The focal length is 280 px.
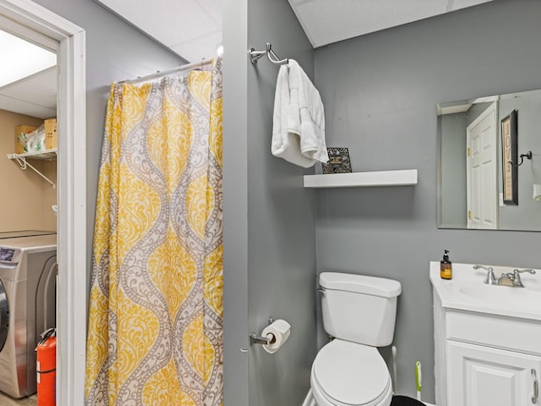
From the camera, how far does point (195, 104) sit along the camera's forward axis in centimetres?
134

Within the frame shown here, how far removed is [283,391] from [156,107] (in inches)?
63.6

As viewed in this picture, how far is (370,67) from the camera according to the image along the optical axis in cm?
187

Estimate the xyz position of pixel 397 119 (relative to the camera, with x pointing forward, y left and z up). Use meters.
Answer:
(1.79, -0.82, 0.54)

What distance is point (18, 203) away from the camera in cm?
271

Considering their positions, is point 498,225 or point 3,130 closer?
point 498,225

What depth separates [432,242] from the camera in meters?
1.70

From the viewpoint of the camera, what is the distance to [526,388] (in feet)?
3.73

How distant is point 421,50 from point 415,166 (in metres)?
0.72

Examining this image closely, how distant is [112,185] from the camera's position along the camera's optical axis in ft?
4.88

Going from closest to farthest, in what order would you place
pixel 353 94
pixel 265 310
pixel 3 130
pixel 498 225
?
pixel 265 310
pixel 498 225
pixel 353 94
pixel 3 130

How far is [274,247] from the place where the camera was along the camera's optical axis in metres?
1.37

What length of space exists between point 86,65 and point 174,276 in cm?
117

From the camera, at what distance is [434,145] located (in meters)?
1.70

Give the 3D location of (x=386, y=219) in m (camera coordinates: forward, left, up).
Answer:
(1.82, -0.76, -0.11)

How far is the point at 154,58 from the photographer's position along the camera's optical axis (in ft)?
6.08

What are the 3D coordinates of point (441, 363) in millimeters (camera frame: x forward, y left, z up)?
(1390, -857, -804)

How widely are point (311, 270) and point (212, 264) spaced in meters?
0.87

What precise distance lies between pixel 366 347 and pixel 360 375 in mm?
301

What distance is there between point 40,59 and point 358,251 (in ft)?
8.18

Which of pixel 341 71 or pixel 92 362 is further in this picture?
pixel 341 71

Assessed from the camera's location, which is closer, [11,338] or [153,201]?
[153,201]

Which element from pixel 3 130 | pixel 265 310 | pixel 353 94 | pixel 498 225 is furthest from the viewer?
pixel 3 130
